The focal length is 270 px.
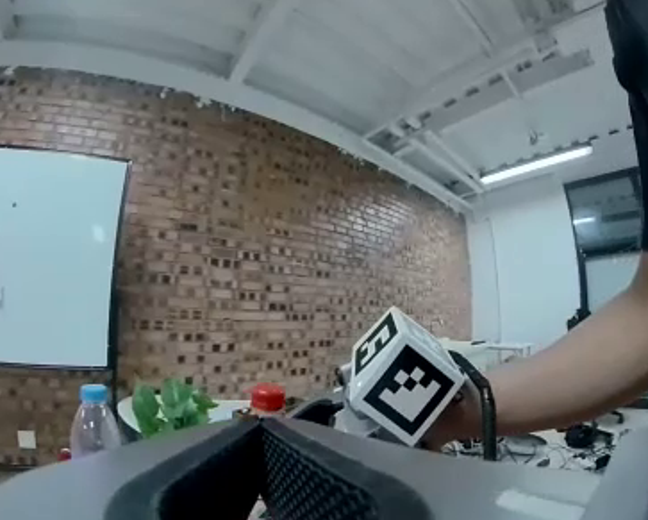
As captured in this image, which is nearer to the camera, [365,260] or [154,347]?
[154,347]

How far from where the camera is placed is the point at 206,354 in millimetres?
1313

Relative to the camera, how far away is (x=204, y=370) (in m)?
1.289

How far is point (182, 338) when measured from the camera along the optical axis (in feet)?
4.091

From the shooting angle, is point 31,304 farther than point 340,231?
No

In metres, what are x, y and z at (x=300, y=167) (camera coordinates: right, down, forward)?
(-0.157, -0.698, 1.996)

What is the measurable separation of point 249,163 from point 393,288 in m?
1.626

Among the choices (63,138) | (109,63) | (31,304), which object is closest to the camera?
(31,304)

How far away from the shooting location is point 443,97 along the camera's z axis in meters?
1.994

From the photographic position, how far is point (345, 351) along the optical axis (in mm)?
1989

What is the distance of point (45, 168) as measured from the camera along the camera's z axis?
2.331ft

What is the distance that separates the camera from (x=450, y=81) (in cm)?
188.6

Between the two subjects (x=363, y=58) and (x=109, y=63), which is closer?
(x=109, y=63)

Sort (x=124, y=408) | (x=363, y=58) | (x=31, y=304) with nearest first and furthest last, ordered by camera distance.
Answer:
(x=31, y=304) → (x=124, y=408) → (x=363, y=58)

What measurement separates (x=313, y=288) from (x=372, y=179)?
4.162 feet

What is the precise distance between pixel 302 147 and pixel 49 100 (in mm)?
1738

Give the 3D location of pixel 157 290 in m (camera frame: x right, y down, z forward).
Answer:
(-0.850, 0.146, 1.207)

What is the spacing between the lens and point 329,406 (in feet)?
0.830

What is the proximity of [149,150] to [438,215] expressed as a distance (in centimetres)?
308.7

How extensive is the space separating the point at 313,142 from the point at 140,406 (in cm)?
218.0

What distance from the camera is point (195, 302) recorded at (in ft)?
4.356

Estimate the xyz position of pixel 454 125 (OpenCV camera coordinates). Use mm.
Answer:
(1236, -1235, 2398)

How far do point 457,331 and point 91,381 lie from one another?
3677mm
